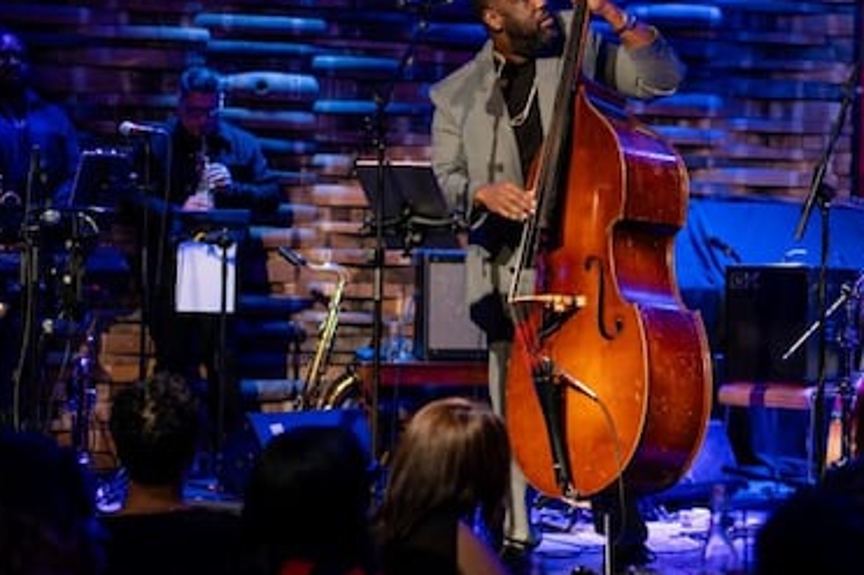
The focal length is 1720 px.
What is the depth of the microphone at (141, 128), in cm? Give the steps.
Opposite edges: (117, 128), (164, 129)
Actual size across the view ~ 24.4 cm
Apparent size = sqrt((164 - 117)**2 + (129 - 128)**2) = 47 px
Distance from the camera = focal length * actual size / apparent size = 1720 * 24.4 / 47 = 892.9 cm
